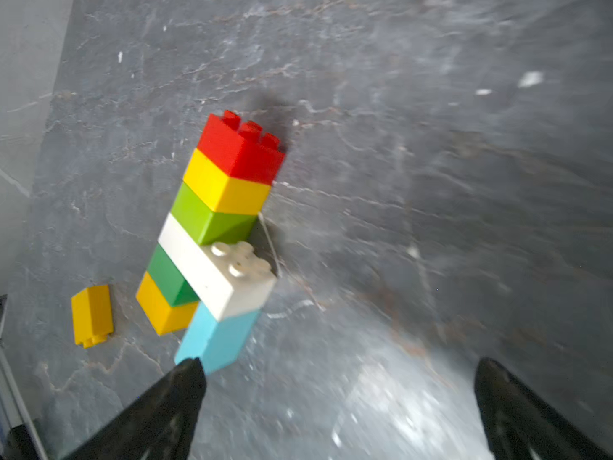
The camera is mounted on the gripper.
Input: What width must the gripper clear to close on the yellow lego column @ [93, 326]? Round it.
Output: About 3 cm.
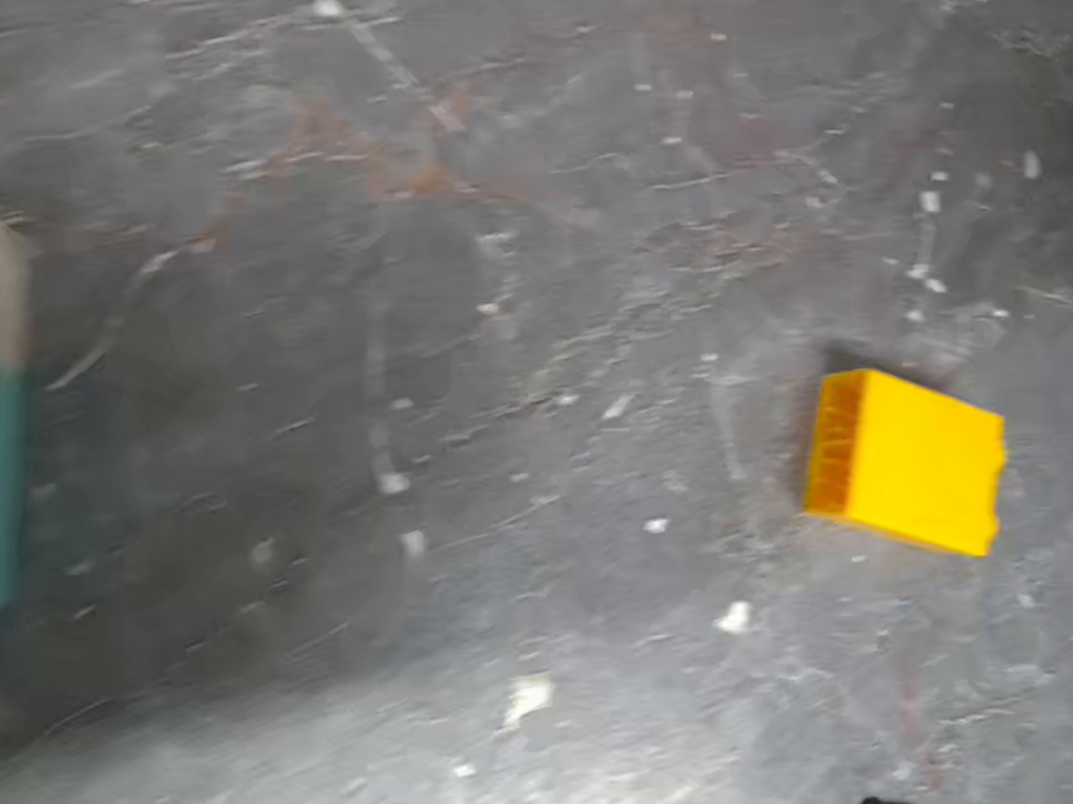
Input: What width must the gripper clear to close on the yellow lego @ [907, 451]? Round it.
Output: About 4 cm.
